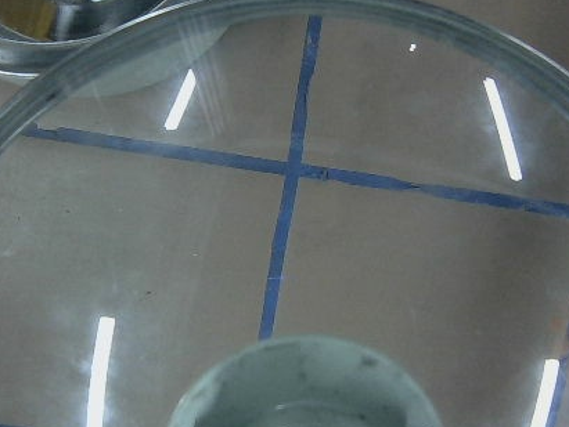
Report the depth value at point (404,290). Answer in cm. 49.2 cm
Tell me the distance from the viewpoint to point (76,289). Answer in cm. 46.8 cm
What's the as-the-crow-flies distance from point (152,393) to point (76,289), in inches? 3.8 in
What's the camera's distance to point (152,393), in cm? 47.9 cm
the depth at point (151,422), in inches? 18.9 in
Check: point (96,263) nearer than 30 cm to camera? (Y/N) N
